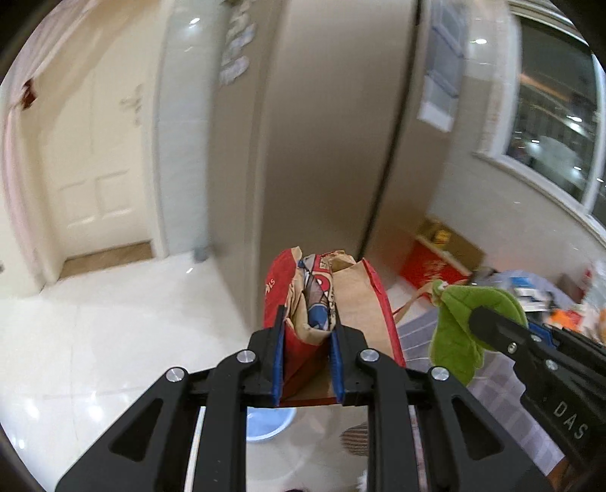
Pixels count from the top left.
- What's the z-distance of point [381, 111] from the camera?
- 570 millimeters
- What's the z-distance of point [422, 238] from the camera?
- 1240 millimeters
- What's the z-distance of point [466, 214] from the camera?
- 1180 millimeters
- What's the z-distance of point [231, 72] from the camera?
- 612 millimeters
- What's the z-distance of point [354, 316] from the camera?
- 128 millimeters
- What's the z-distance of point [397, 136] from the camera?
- 674 millimeters
